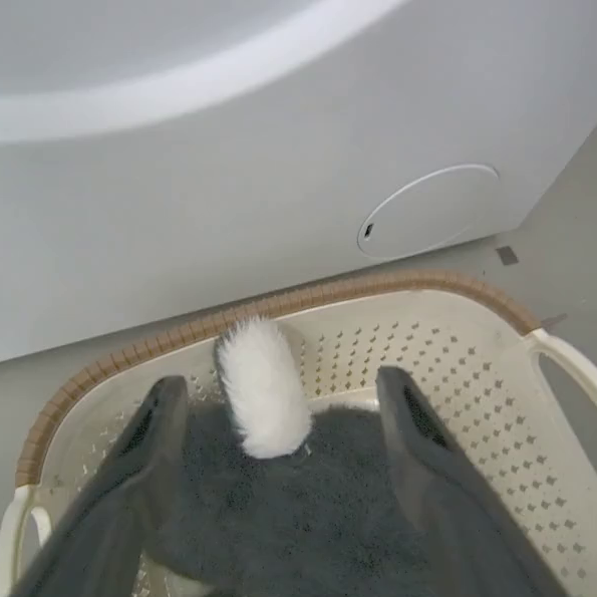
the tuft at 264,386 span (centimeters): 8.3
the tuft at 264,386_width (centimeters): 4.5
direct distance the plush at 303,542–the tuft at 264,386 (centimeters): 8.9
